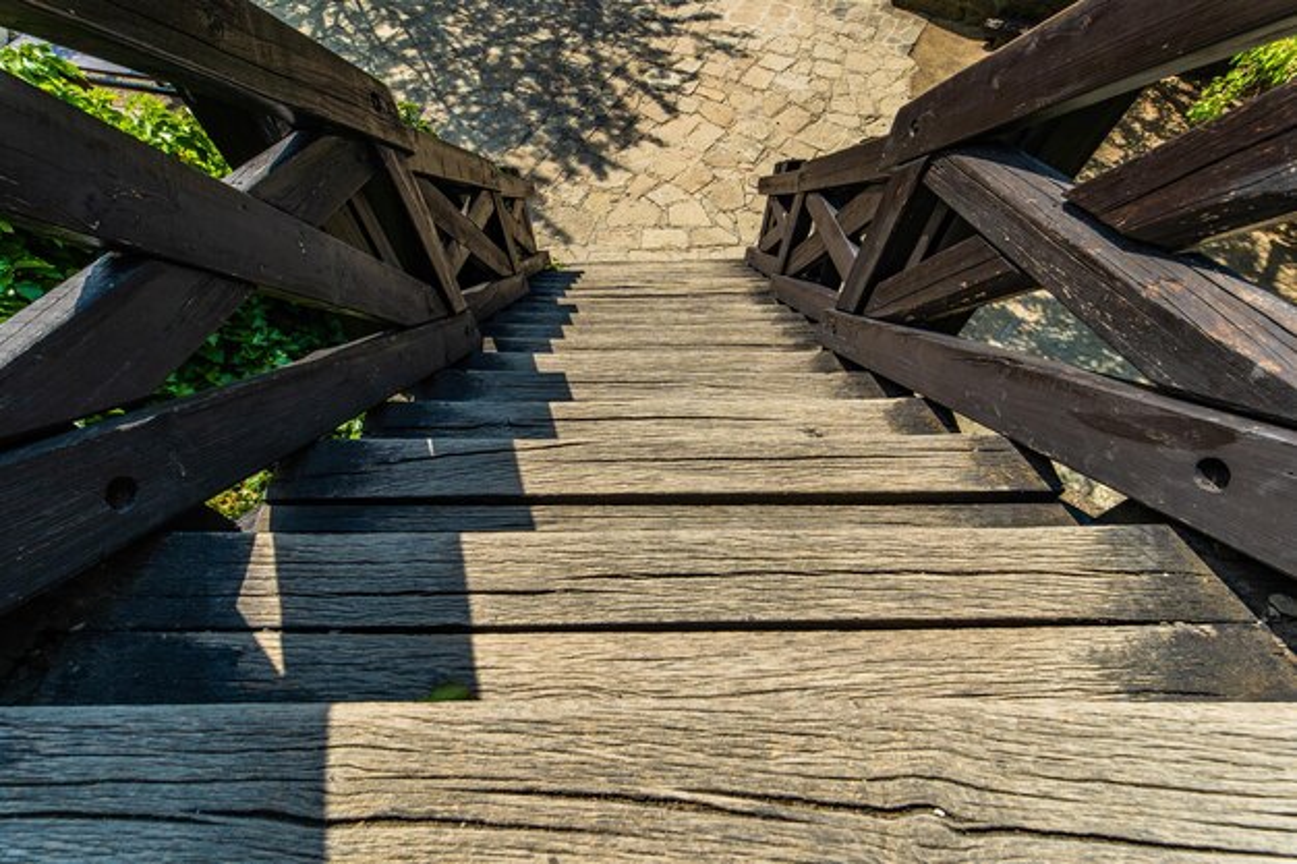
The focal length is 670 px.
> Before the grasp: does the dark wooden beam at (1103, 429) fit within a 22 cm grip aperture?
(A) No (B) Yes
B
